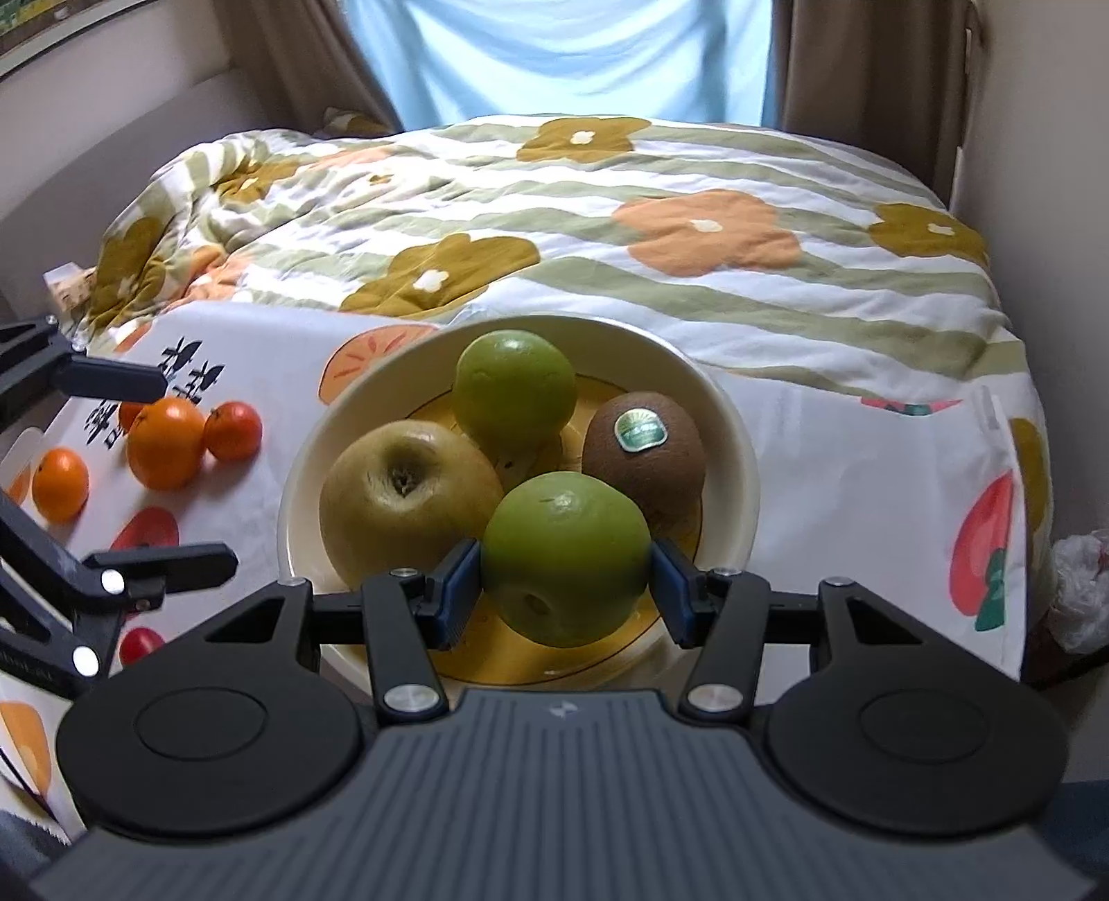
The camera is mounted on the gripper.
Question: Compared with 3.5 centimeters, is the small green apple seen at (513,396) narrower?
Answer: No

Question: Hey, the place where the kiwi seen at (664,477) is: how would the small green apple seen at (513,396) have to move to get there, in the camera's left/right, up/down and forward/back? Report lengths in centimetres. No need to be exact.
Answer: 6 centimeters to the right / 3 centimeters down / 3 centimeters back

